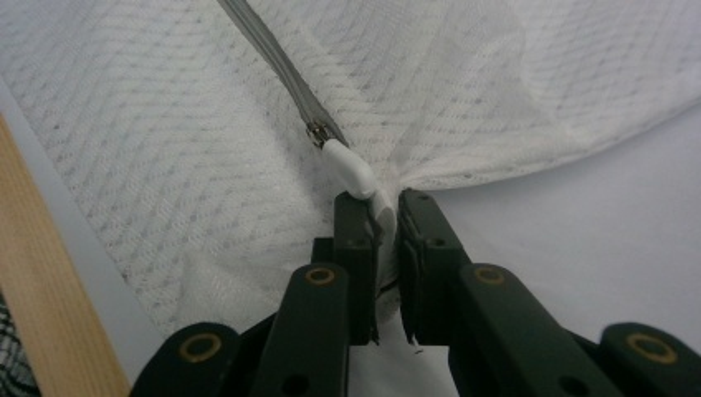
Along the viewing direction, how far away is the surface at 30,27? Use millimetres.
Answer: 149 millimetres
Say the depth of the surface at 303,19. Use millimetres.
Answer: 154 millimetres
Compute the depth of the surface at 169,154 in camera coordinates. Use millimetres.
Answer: 119 millimetres
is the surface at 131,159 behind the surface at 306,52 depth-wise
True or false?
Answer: false
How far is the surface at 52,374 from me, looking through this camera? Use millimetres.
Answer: 113 millimetres
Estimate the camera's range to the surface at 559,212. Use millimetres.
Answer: 132 millimetres
